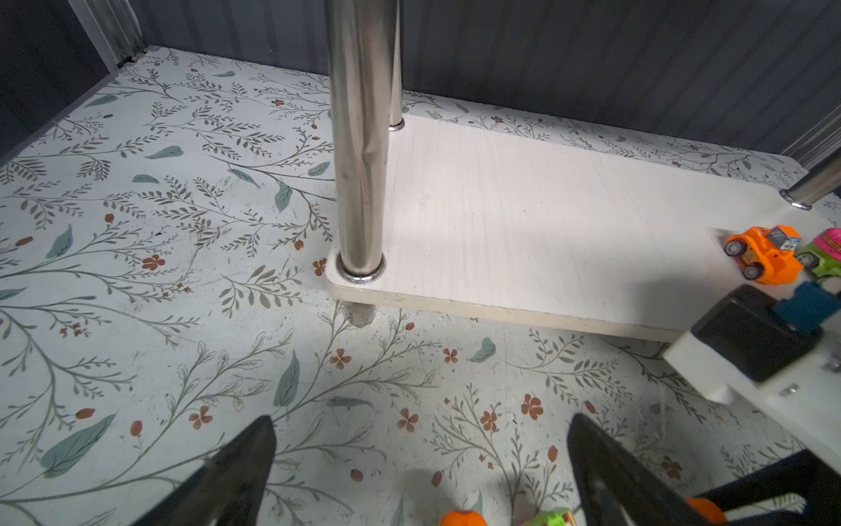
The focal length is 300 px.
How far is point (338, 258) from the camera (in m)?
0.186
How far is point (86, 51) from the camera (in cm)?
40.4
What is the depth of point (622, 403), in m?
0.233
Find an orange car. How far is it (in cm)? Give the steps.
Position in the image: (763, 249)
Edge pixels: (761, 227), (765, 283)
Size in pixels = √((765 - 761)² + (283 - 227)²) = 56 px
Real size ≈ 4.3 cm
Distance from the camera = focal length × real size / size in pixels = 300 × 4.3 / 56 = 23.0 cm
